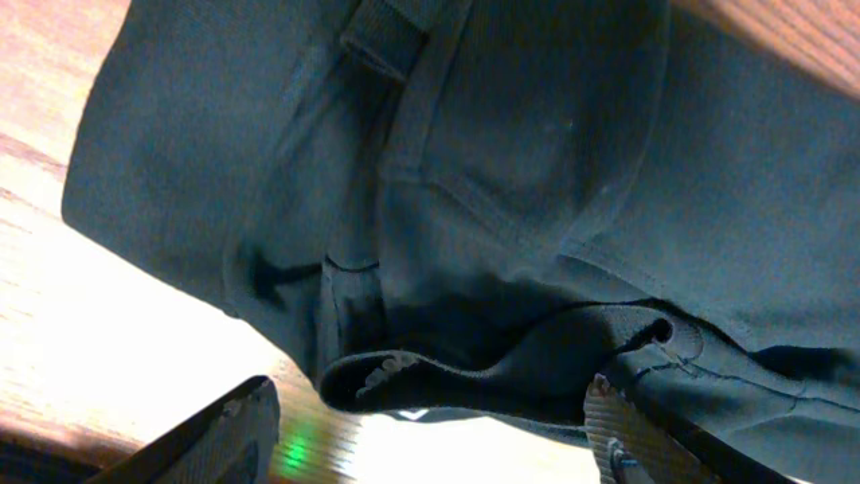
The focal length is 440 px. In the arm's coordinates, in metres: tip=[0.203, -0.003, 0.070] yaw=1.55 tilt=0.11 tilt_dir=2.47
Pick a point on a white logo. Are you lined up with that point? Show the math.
White logo: at (401, 362)
Spot straight below the gripper: (416, 256)
Offset right in the picture: about -0.007 m
Offset up in the picture: about -0.049 m
Picture right, in the arm's axes = (cos(yaw), sin(yaw)) = (cos(1.55), sin(1.55)) = (0.021, 1.000)
Picture up, in the arm's axes = (-sin(yaw), cos(yaw)) = (-1.000, 0.021)
Move = offset right * picture right + offset up * picture up = -0.007 * (0.021, 1.000) + (-0.049) * (-1.000, 0.021) = (0.049, -0.008) m
Target = tip + move = (0.203, -0.003) + (0.049, -0.008) = (0.252, -0.011) m
Distance to move = sqrt(0.049^2 + (-0.008)^2) = 0.050 m
Lined up (within 0.02 m)? 0.050 >= 0.02, so no
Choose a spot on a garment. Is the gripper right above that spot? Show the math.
Garment: at (532, 170)
Spot straight below the gripper: (416, 256)
Offset right in the picture: about 0.041 m
Offset up in the picture: about 0.035 m
Picture right, in the arm's axes = (cos(yaw), sin(yaw)) = (cos(1.55), sin(1.55)) = (0.021, 1.000)
Picture up, in the arm's axes = (-sin(yaw), cos(yaw)) = (-1.000, 0.021)
Move = offset right * picture right + offset up * picture up = 0.041 * (0.021, 1.000) + 0.035 * (-1.000, 0.021) = (-0.034, 0.042) m
Target = tip + move = (0.203, -0.003) + (-0.034, 0.042) = (0.169, 0.039) m
Distance to move = sqrt((-0.034)^2 + 0.042^2) = 0.054 m
Lined up (within 0.02 m)? 0.054 >= 0.02, so no
